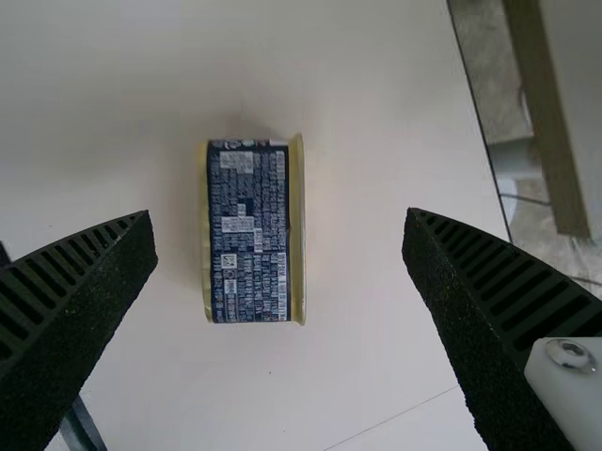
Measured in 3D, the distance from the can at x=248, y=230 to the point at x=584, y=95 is 22.6cm.
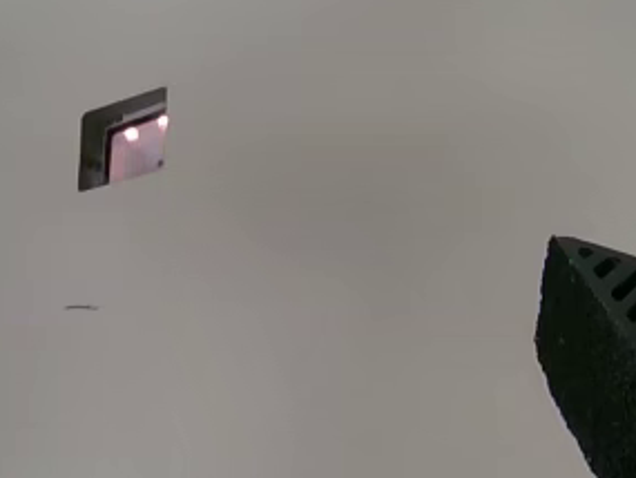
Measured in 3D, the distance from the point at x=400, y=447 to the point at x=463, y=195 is 11.5cm.
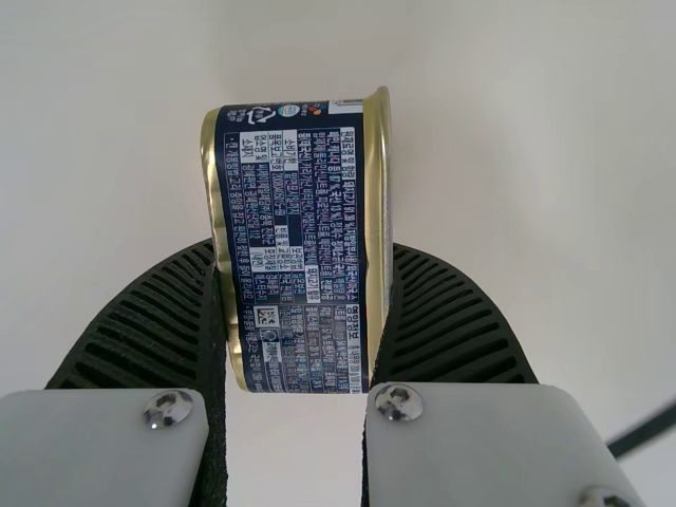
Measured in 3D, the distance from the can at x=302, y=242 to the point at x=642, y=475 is 34.2cm.
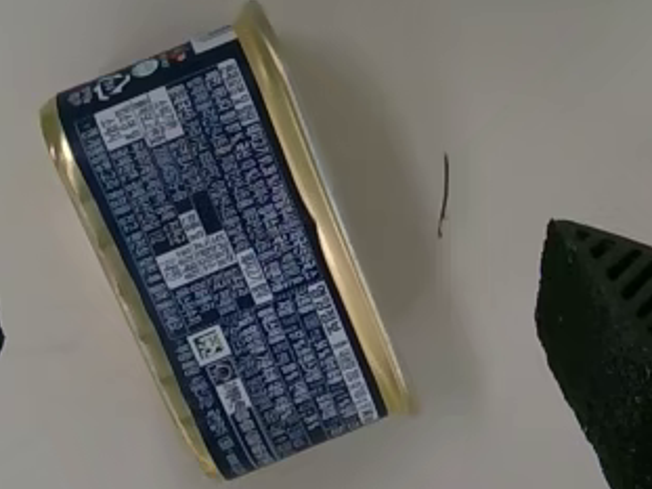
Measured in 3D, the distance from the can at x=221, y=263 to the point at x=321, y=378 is 3.3cm.
